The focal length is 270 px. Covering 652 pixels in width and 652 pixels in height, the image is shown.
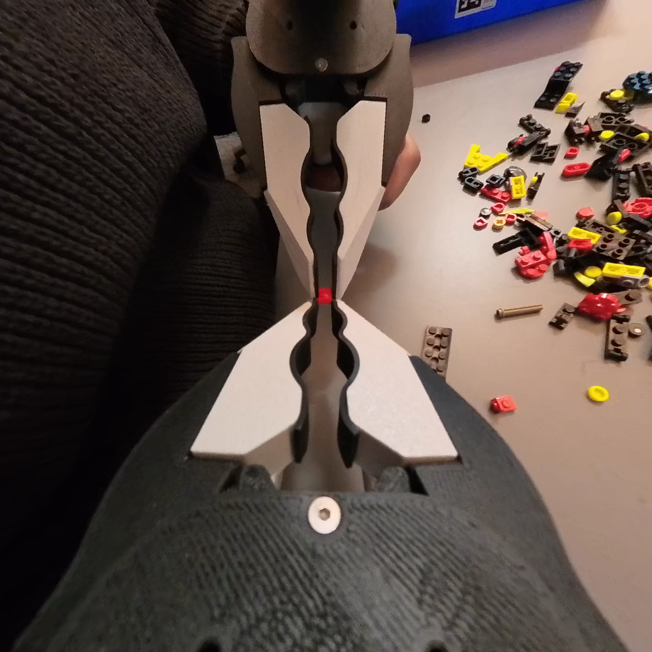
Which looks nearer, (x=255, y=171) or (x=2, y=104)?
(x=2, y=104)

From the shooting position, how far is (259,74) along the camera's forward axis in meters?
0.137

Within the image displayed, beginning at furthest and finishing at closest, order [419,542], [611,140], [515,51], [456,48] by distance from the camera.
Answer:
[456,48]
[515,51]
[611,140]
[419,542]

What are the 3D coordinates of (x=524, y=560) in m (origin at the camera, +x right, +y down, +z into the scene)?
(0.032, 0.038, 0.045)

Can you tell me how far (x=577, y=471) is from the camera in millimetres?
139

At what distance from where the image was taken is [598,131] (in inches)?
8.19

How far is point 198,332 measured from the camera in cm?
15.8

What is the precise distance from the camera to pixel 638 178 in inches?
7.42

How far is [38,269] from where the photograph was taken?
0.279 feet

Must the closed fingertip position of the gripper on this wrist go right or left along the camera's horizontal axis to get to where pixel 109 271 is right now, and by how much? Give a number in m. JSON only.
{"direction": "left", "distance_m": 0.080}

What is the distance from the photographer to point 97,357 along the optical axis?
99 millimetres

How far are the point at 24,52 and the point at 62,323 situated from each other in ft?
0.282

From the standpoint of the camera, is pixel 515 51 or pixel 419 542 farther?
pixel 515 51

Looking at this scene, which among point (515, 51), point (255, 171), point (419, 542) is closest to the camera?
point (419, 542)

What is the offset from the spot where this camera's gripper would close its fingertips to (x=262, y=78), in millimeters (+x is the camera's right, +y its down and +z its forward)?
(-32, -109, -16)

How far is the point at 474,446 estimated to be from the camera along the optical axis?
0.216ft

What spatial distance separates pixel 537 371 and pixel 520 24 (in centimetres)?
38.6

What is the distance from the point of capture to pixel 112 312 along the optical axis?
103 millimetres

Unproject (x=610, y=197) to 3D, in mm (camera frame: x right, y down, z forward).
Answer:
(200, -90, 193)

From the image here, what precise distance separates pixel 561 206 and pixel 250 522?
26.8cm

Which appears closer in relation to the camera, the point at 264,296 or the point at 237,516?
the point at 237,516

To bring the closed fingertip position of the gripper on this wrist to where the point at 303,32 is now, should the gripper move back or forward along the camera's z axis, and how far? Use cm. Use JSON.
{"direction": "back", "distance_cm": 2.2}

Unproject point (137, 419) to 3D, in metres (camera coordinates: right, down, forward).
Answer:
(-0.091, 0.045, 0.132)

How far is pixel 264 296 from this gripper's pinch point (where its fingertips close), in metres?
0.053

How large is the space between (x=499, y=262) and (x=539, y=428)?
11.0 centimetres

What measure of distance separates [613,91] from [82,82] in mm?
358
